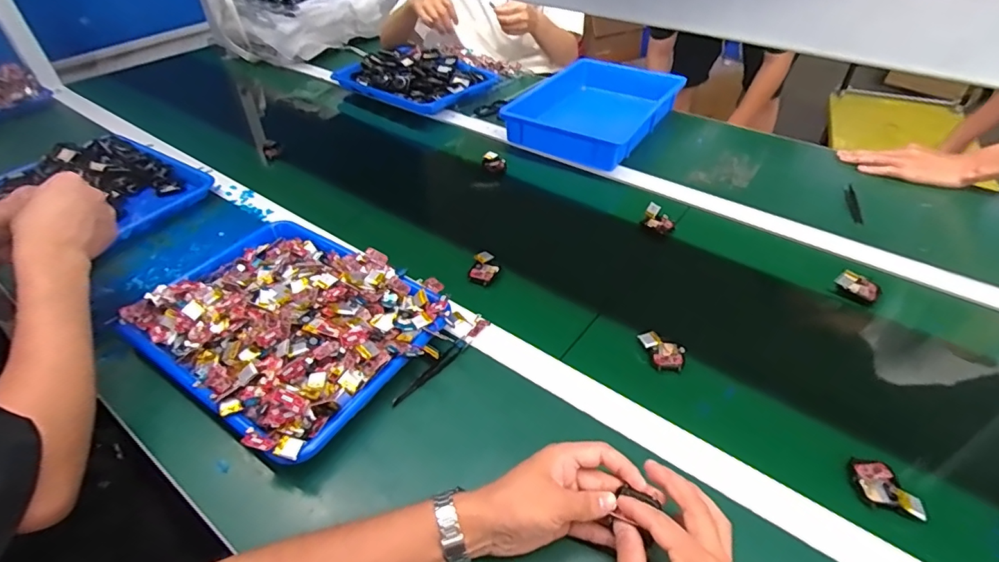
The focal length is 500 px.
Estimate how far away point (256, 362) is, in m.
0.565
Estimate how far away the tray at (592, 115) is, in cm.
101.7
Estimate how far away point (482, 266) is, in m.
0.683
